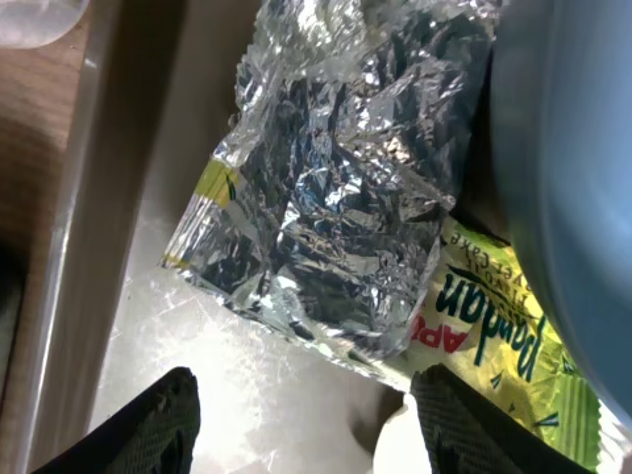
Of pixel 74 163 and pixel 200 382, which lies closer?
pixel 74 163

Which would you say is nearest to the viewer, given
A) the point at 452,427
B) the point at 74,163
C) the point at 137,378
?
the point at 452,427

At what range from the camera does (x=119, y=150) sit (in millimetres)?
107

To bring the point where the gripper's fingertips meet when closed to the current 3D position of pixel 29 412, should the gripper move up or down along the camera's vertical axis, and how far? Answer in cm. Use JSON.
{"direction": "down", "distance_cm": 1.8}

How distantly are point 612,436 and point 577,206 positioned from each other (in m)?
0.069

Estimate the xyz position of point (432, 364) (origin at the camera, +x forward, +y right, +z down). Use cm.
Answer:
(10.1, 2.7, 3.0)

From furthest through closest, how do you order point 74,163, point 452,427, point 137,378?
1. point 137,378
2. point 74,163
3. point 452,427

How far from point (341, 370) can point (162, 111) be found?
0.093 metres

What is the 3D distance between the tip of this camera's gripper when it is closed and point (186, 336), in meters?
0.048

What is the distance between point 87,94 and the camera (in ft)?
0.339

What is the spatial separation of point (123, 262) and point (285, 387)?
6.3 centimetres

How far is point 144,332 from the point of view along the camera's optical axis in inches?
4.90

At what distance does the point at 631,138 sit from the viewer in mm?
122

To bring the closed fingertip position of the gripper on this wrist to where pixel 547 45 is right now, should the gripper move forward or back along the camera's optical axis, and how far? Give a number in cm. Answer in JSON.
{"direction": "back", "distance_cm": 2.6}

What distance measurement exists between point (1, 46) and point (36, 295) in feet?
0.213

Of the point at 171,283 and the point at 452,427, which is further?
the point at 171,283

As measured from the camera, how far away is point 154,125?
10.7 centimetres

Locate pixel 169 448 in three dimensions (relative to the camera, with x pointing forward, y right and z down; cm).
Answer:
(7.7, -2.7, 3.9)

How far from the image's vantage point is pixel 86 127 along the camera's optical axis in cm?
10.5

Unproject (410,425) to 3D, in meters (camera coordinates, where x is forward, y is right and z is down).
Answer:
(0.125, 0.027, 0.055)

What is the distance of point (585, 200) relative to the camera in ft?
0.409

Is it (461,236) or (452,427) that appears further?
(461,236)

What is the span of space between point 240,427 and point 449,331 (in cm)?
7.7

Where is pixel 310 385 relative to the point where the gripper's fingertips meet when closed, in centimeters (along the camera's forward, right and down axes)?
(4.2, 0.1, 1.4)

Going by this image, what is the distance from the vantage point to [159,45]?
0.102 metres

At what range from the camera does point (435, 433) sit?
0.086m

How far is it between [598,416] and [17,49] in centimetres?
17.9
